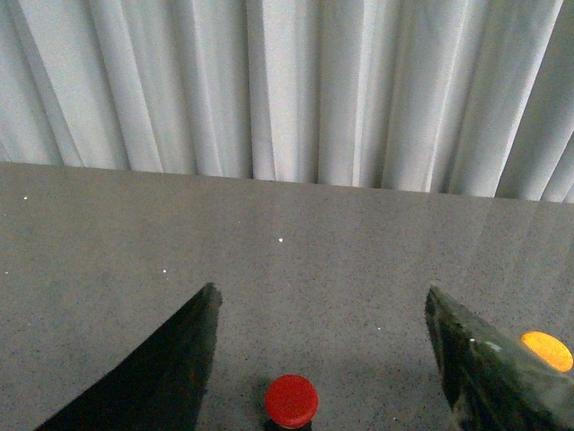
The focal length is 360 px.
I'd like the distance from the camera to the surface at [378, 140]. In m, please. About 0.678 m from the camera.
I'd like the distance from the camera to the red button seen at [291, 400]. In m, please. About 0.250 m from the camera.
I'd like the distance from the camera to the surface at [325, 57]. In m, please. About 0.582 m from the camera.
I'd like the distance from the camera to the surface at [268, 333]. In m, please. About 0.396 m from the camera.
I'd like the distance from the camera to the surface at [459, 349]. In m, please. About 0.081 m from the camera.
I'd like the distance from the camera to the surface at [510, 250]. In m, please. About 0.529 m from the camera.
